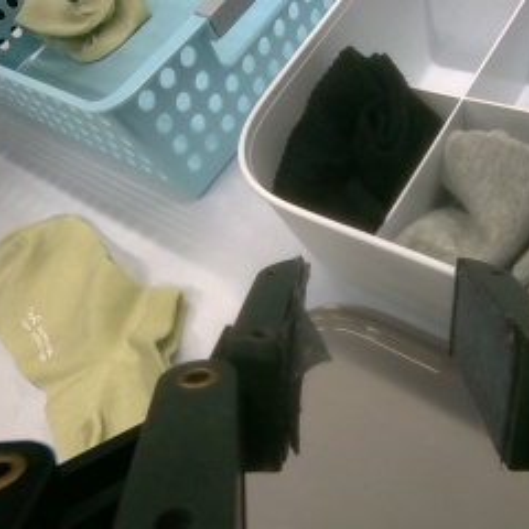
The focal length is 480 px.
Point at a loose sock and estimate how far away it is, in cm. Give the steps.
Location: (58, 307)
Opposite edges: (13, 359), (154, 286)
Span in pixels = sqrt((154 - 13)^2 + (359 - 286)^2) = 159 px
True span ≈ 8.8 cm
Distance = focal length * true span / span in pixels = 480 * 8.8 / 159 = 26.6 cm
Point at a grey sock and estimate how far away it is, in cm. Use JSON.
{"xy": [503, 199], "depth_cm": 15.3}
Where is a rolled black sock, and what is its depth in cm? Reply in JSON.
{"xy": [355, 126], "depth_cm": 18.2}
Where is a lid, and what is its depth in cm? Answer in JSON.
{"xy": [389, 439], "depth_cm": 18.6}
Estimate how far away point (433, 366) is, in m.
0.192
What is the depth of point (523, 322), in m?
0.075
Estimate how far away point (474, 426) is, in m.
0.178
